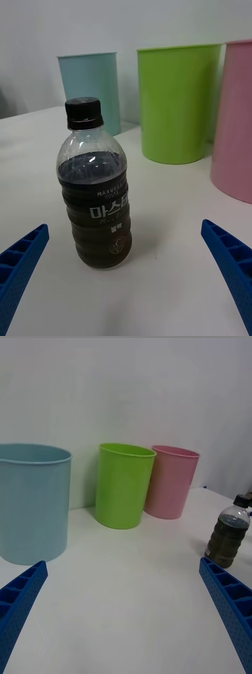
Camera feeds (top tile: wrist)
The lime green bin at (177, 102) — how wide is it in reality? Tell me briefly. My estimate is 0.146 metres.
The light blue bin at (90, 89) or the pink bin at (235, 121): which one is nearer the camera? Tell me briefly. The pink bin is closer to the camera.
How long is the lime green bin at (177, 102) in reality? Tell me briefly. close to 0.221 metres
Determine the distance from the pink bin at (235, 121) to the light blue bin at (90, 89). Tell me briefly. That's roughly 0.369 metres.
